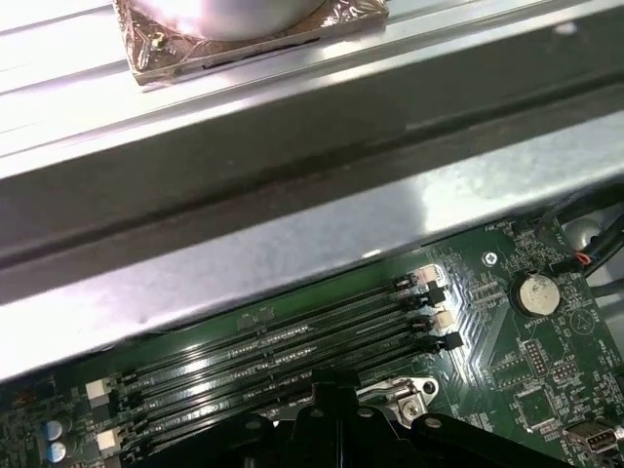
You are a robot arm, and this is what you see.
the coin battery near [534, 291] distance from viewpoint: 7.3 in
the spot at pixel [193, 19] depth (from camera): 8.8 in
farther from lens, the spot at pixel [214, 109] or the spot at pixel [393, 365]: the spot at pixel [214, 109]
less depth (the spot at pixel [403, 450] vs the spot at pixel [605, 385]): the spot at pixel [403, 450]
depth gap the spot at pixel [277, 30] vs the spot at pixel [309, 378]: 2.3 in
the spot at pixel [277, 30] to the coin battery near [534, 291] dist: 8.1 in
